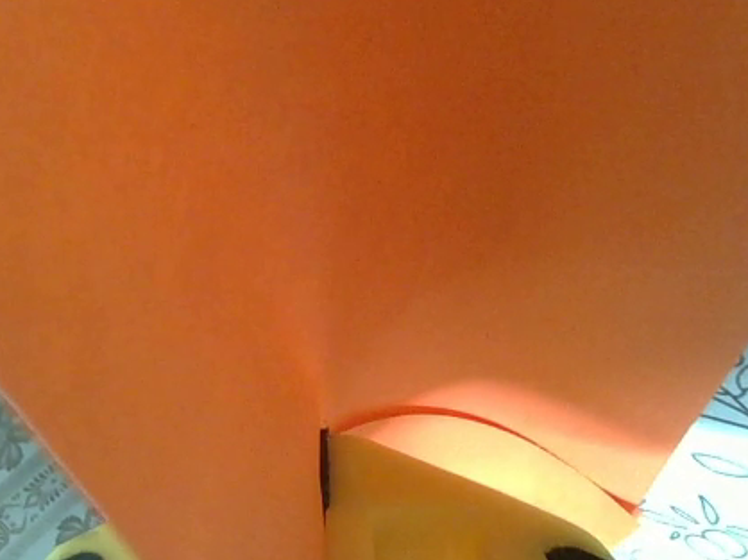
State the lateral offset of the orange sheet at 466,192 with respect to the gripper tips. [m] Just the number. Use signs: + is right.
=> +0.016
